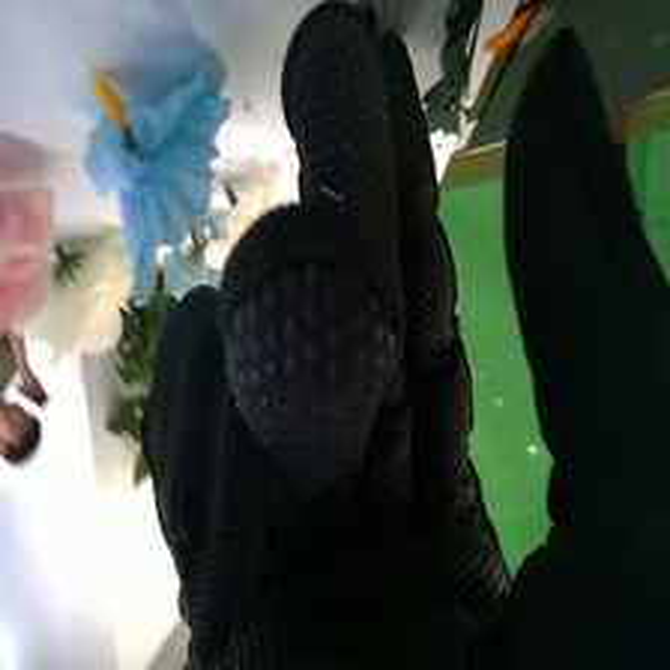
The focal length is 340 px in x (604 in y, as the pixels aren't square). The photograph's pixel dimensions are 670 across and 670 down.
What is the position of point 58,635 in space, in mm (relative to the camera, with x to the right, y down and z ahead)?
(-2189, 1333, 2622)

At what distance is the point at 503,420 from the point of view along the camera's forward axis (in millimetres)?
1126

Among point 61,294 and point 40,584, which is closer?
point 61,294

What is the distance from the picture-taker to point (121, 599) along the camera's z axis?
2668 millimetres

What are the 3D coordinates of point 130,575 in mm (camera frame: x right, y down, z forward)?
(-1707, 1121, 2745)

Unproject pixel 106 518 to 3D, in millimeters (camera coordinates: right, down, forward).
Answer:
(-1796, 811, 2590)

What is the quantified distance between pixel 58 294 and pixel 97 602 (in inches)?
124.58

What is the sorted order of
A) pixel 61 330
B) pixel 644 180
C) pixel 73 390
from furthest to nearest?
pixel 73 390 → pixel 644 180 → pixel 61 330

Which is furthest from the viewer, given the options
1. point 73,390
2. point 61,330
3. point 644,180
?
point 73,390

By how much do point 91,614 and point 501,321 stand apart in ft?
10.268

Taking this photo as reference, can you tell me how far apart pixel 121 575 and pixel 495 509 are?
2836mm

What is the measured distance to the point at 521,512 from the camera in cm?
113.5

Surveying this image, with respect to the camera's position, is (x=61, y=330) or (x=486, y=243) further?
(x=486, y=243)

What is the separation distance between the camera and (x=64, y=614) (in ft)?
8.561

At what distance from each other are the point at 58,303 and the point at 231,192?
0.115 m

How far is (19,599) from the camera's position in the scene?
2628 millimetres

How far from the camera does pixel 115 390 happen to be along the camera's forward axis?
2.695 m

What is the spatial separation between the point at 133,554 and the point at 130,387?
792mm

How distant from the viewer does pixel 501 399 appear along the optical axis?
1123mm

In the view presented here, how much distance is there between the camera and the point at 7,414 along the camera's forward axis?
2.112 metres

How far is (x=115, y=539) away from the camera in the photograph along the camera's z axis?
8.665 ft

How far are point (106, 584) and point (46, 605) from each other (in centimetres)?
50.4

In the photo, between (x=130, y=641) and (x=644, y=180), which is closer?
(x=644, y=180)
